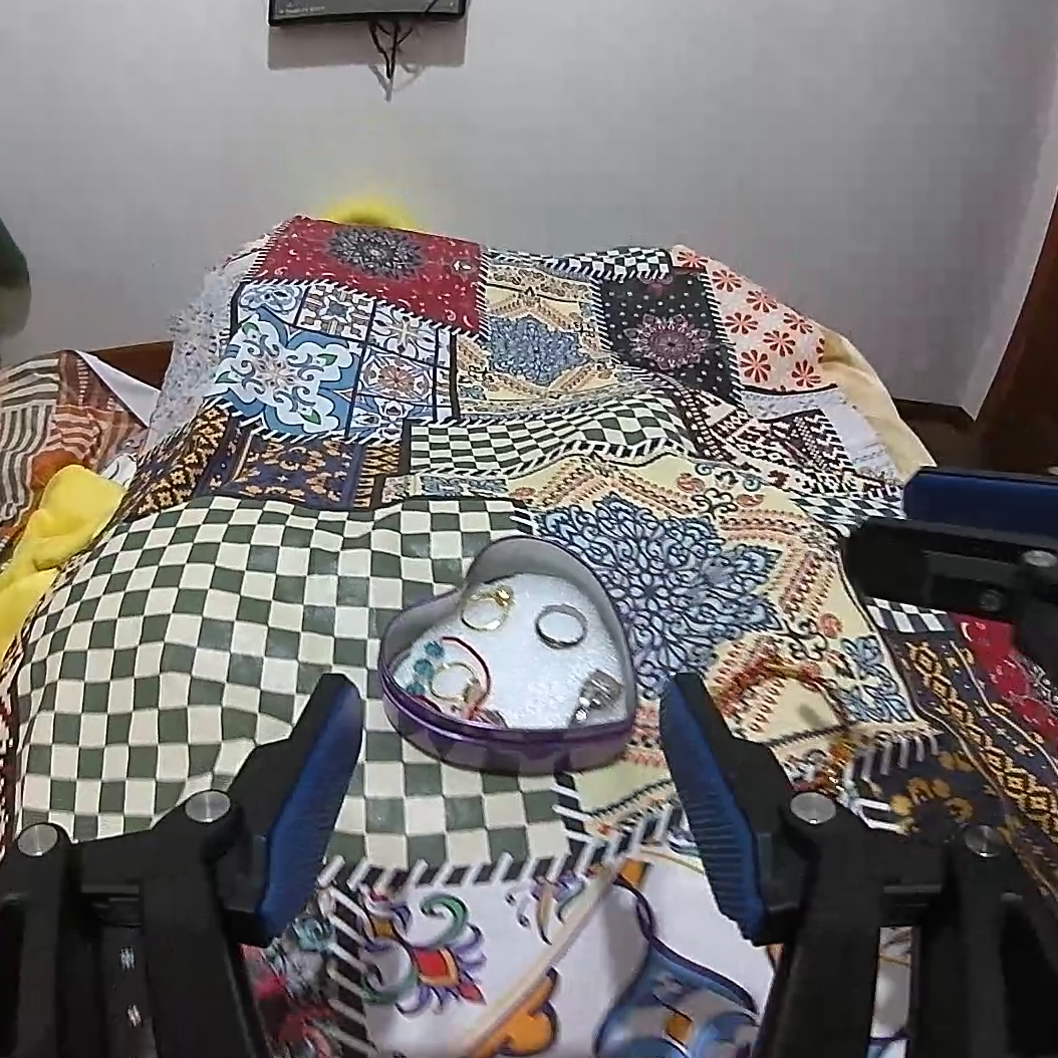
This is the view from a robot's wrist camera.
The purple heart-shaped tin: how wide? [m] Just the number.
0.097
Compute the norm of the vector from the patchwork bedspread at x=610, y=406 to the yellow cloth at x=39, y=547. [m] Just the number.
0.445
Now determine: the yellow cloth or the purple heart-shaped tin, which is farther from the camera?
yellow cloth
